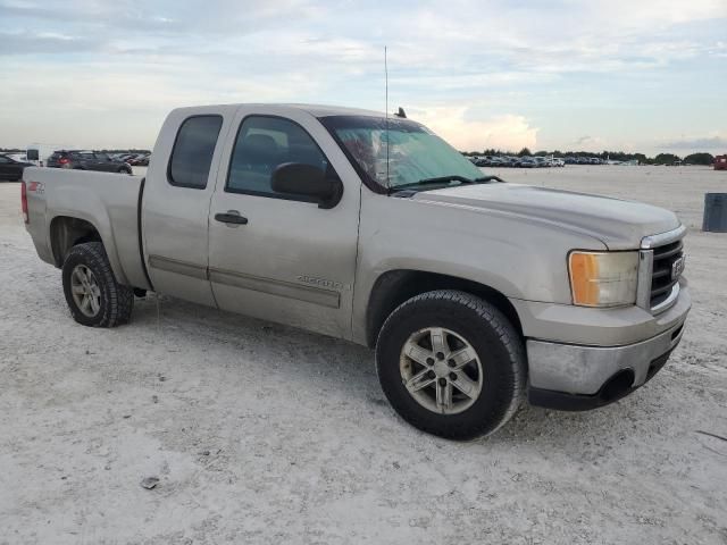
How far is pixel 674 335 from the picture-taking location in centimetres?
356

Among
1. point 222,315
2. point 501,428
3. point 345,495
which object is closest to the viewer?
point 345,495

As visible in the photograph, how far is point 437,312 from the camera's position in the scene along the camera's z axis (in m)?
3.38

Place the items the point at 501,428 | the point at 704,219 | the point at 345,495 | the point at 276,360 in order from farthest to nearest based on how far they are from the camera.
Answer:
the point at 704,219
the point at 276,360
the point at 501,428
the point at 345,495

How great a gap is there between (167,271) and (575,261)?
2.99m

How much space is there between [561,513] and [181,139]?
3.57 m

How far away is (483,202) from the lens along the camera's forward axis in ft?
11.6

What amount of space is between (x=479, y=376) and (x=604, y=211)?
3.69 feet

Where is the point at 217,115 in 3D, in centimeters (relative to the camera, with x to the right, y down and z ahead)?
(-103, -111, 455)

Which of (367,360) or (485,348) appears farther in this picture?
(367,360)

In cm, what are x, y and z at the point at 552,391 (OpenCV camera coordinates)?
(93, 59, 318)

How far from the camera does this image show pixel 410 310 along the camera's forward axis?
3.49m

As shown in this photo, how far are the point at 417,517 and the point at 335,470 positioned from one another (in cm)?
53

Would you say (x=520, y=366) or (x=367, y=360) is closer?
(x=520, y=366)

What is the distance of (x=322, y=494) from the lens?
9.69ft

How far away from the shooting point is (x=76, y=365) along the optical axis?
14.9 feet

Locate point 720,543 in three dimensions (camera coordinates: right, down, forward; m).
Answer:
(1.48, 1.12, 2.67)

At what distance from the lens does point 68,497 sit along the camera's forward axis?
2881 millimetres

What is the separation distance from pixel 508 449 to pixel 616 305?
96cm

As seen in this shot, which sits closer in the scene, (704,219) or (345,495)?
(345,495)

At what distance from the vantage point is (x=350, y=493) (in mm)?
2971

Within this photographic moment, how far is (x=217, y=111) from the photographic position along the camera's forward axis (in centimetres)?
457

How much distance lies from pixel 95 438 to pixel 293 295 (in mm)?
1384
